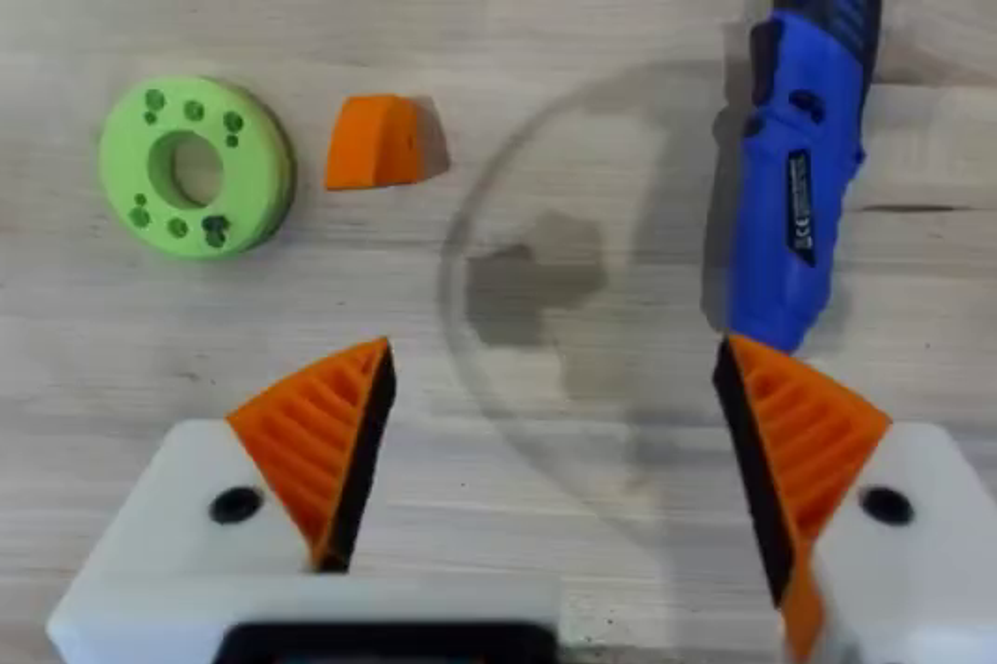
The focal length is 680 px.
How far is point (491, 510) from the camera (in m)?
0.388
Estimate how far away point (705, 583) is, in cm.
39.2
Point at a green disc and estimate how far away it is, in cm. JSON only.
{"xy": [173, 108], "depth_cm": 32.3}
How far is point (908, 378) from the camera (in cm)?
35.8
